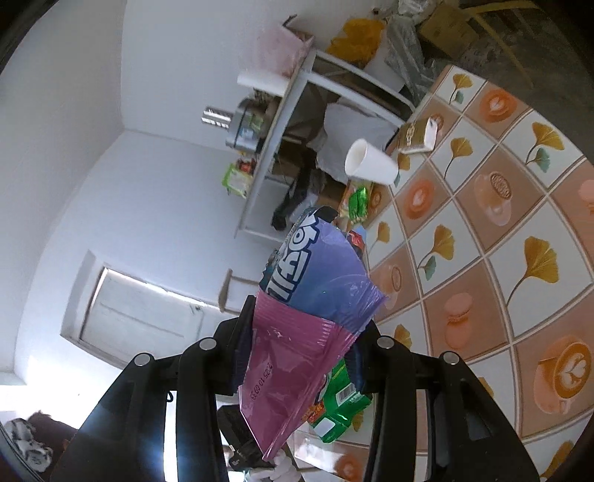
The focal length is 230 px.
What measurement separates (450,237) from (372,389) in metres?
0.238

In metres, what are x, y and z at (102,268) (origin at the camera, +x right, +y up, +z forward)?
(-1.884, -0.230, 1.649)

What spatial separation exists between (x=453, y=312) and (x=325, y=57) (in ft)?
4.207

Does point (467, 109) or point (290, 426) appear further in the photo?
point (467, 109)

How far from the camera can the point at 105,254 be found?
1.627 m

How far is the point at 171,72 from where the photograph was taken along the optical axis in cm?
157.9

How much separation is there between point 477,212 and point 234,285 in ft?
5.826

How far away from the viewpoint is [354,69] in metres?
0.942

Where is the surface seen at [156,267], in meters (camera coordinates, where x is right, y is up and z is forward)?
(-1.247, -0.205, 1.786)

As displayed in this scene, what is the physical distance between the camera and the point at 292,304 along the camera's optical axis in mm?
87

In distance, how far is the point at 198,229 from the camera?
2026mm

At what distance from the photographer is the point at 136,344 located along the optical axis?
156.8 centimetres

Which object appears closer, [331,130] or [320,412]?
[320,412]

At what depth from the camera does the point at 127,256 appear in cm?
171.4

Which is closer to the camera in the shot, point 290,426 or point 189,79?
point 290,426

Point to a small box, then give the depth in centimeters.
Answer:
(415, 136), 29.8 centimeters

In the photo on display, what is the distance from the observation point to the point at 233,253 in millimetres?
2040

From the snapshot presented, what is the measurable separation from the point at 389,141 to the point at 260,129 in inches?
33.60

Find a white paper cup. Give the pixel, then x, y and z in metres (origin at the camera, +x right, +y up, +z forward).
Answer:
[371, 163], at (0.130, 0.139, 0.354)
